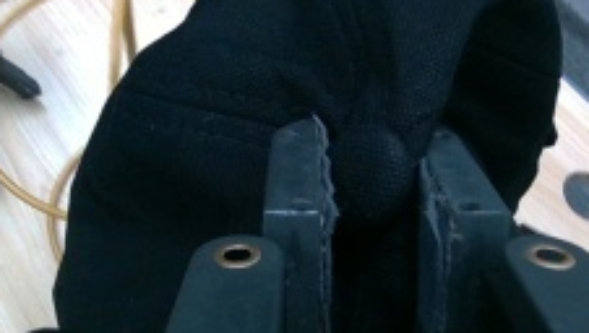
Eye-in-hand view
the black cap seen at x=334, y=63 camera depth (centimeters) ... 11
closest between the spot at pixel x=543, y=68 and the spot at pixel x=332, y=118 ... spot at pixel x=332, y=118
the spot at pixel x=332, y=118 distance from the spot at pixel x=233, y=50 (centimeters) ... 3
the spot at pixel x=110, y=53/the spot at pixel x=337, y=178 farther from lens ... spot at pixel x=110, y=53
